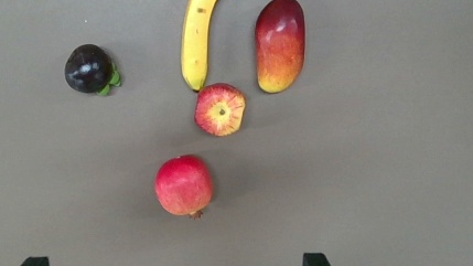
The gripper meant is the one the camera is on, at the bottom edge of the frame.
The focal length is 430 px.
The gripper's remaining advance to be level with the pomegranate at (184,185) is 38.3 centimeters.
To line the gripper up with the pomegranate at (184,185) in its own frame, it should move 1.8 centimeters left and 7.9 centimeters down.
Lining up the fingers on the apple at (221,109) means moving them 2.8 centimeters right and 2.1 centimeters up.
